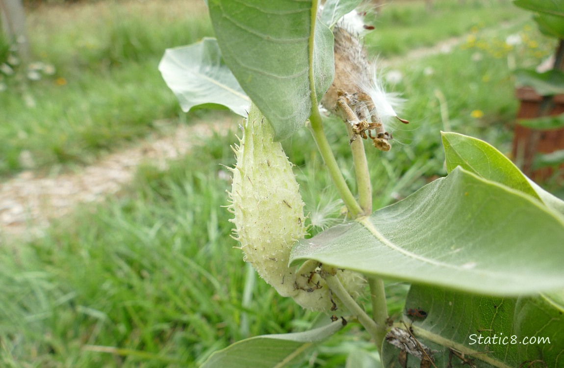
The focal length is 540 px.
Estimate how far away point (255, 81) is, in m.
0.19
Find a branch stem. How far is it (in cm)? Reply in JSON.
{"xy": [361, 173], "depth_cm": 25.7}
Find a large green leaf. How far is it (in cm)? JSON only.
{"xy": [482, 161], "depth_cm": 22.5}
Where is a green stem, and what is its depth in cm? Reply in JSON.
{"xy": [333, 165], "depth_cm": 24.4}
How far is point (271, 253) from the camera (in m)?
0.23
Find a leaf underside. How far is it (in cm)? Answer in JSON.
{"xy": [202, 78], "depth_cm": 32.3}
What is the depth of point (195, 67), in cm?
33.3
